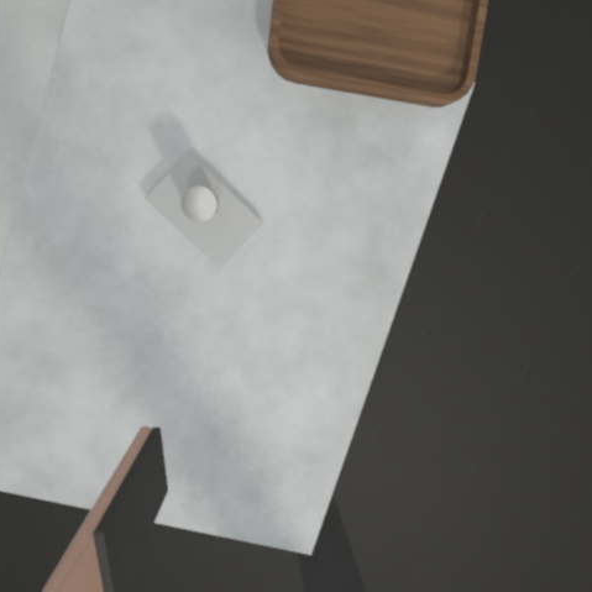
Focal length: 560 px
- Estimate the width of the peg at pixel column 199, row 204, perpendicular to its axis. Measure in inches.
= 1.1
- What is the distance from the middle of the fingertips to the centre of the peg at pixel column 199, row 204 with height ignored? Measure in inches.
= 3.4
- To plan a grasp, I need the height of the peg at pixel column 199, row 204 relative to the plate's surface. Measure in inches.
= 1.8
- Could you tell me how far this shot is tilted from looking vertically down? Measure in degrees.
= 12
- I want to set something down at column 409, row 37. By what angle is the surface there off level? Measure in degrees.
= 0
